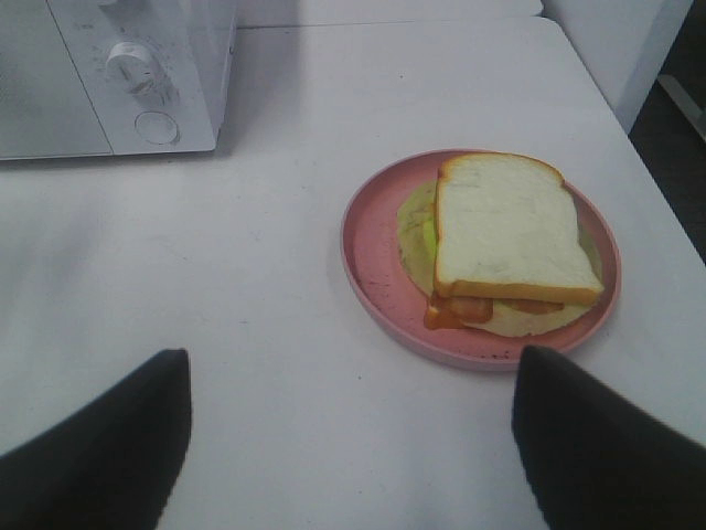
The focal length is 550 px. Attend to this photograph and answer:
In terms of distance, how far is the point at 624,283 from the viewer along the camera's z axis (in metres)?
0.433

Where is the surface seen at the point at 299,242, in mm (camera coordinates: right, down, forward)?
(-44, -1, 462)

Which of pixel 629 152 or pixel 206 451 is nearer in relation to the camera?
pixel 206 451

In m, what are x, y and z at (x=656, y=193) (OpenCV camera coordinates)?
(0.274, -0.044, 0.499)

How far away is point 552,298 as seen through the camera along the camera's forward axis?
37.4cm

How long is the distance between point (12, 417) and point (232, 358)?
14.4 centimetres

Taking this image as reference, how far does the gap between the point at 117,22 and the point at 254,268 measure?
0.211 m

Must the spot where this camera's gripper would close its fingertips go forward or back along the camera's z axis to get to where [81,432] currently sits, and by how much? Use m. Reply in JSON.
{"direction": "back", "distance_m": 0.038}

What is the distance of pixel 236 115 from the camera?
1.895 feet

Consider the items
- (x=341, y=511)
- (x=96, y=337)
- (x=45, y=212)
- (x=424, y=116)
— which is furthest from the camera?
(x=424, y=116)

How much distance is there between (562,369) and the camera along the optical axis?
0.342 ft

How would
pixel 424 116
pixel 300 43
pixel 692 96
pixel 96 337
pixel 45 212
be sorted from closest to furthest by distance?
pixel 96 337 < pixel 45 212 < pixel 424 116 < pixel 300 43 < pixel 692 96

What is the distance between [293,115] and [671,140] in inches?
62.58

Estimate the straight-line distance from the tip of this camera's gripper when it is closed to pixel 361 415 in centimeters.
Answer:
25.6

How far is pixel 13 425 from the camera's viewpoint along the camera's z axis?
1.187 feet

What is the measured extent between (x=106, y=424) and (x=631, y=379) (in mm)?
378

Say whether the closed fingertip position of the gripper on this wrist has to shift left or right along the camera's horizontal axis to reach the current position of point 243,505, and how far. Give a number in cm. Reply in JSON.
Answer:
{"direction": "left", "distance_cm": 6.4}

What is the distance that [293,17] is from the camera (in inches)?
27.98

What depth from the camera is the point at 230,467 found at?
1.125 ft

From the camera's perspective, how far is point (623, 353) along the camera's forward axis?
391 millimetres

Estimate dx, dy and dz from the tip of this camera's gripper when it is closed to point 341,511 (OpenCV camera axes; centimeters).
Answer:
(-0.6, 12.6, 20.5)

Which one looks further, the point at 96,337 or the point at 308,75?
the point at 308,75

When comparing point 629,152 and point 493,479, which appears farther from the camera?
point 629,152

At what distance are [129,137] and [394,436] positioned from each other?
34.6cm

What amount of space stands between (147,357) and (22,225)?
0.186 metres

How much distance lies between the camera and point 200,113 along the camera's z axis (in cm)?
48.3

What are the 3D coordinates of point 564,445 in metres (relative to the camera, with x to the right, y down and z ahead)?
(0.038, 0.036, 0.098)
